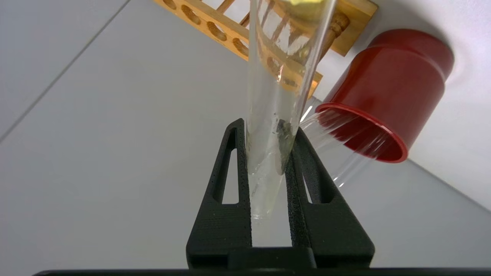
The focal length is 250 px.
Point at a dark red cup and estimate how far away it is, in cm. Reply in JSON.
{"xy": [389, 87], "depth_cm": 18.3}
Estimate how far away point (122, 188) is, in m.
0.41
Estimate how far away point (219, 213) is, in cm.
7.8
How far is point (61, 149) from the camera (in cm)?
42.8
